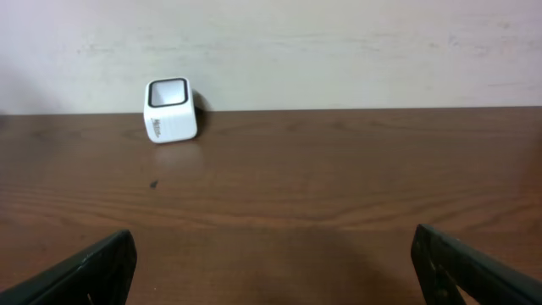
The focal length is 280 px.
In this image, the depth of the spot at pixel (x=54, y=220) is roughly 34 centimetres.
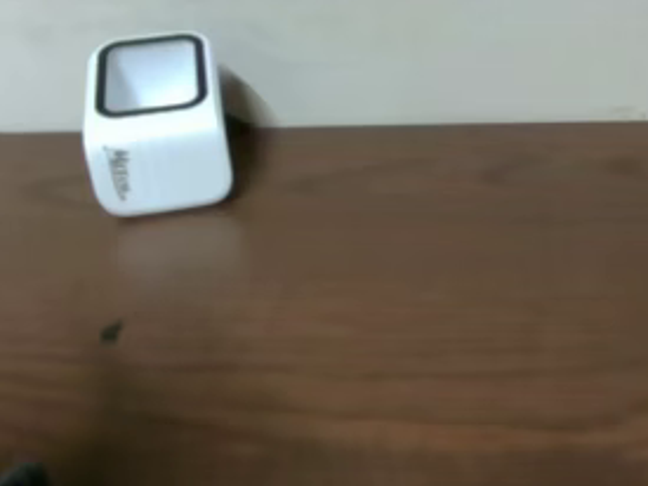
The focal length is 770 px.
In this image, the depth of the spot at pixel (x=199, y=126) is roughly 49 centimetres.
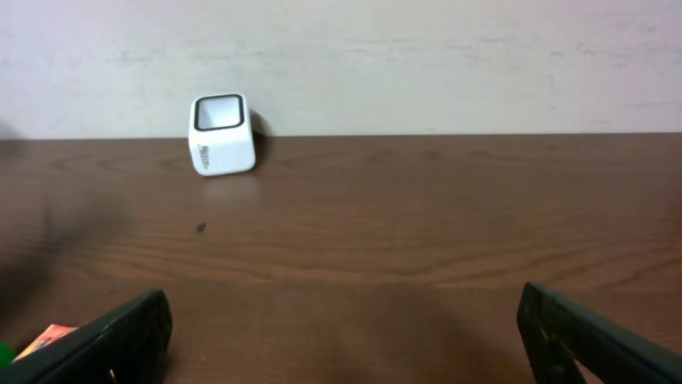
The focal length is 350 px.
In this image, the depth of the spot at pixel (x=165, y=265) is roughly 35 centimetres.
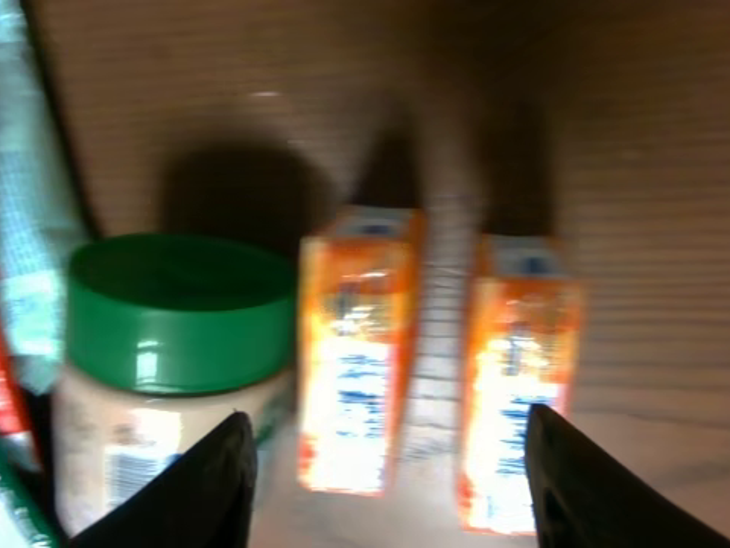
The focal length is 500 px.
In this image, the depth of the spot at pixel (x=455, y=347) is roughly 18 centimetres.
